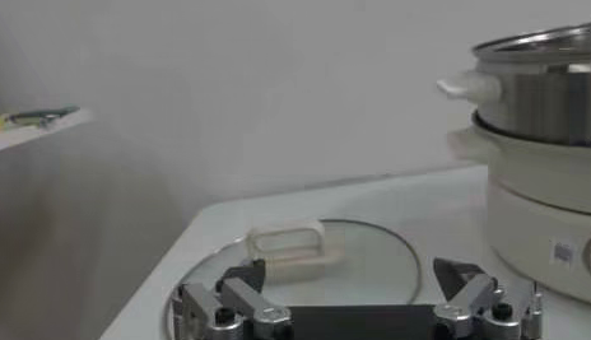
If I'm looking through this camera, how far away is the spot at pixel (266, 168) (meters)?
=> About 0.767 m
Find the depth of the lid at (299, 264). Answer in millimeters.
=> About 457 mm
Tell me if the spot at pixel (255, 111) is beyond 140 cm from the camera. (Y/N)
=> N
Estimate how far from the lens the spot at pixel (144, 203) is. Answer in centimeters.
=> About 81.7 cm
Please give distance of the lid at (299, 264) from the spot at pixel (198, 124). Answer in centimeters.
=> About 39.3 cm
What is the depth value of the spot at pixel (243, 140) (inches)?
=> About 29.8 in
